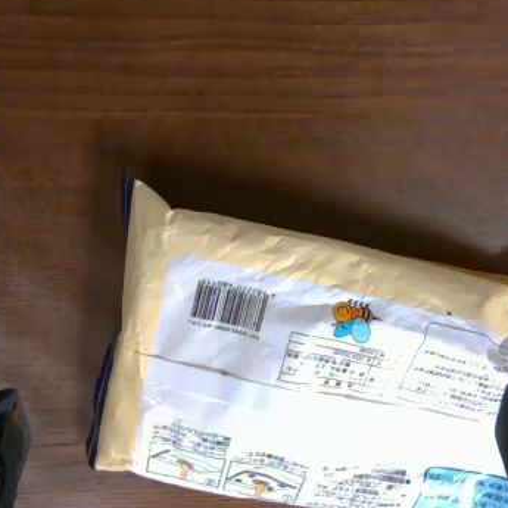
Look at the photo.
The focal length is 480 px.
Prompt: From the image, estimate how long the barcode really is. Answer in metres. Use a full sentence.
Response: Tip to tip, the barcode measures about 0.025 m.

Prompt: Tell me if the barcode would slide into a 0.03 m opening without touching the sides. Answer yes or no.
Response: Yes.

